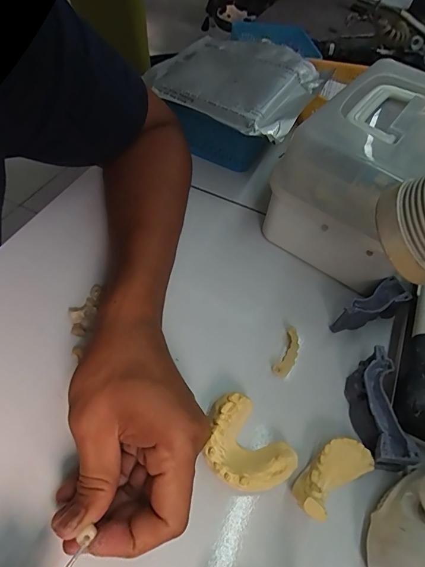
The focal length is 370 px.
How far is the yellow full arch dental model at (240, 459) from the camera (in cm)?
26.5
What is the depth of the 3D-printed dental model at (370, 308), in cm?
34.9
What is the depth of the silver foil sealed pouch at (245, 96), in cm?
46.8
